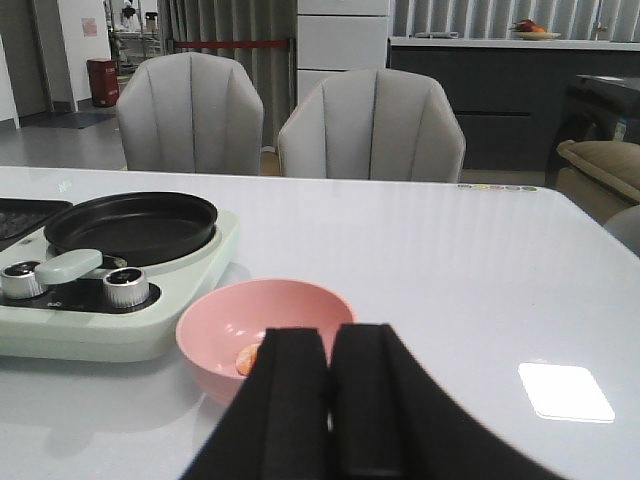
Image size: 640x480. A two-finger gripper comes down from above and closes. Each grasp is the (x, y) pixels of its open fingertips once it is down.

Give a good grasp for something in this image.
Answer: [[90, 300], [162, 287]]

